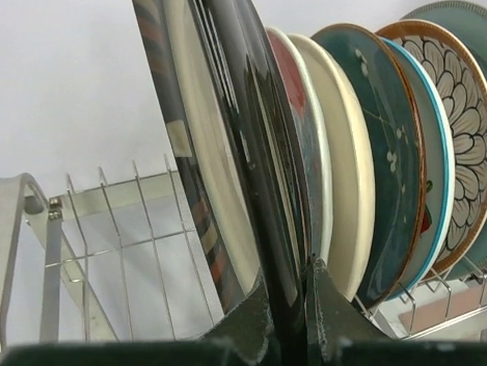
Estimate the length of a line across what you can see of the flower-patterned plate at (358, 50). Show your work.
Actual size ≈ 16.3 cm
Opposite edges: (357, 26), (400, 276)
Size in the image = sqrt((400 - 357)^2 + (276 - 26)^2) = 254 px
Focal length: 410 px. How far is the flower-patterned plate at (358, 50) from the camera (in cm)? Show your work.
Distance from the camera = focal length * actual size / size in the image = 410 * 16.3 / 254 = 26.3 cm
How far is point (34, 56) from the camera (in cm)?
31.6
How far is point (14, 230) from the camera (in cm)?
26.6
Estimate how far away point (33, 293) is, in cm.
45.9
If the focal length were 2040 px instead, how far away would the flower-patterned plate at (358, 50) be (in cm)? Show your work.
Distance from the camera = focal length * actual size / size in the image = 2040 * 16.3 / 254 = 130.9 cm
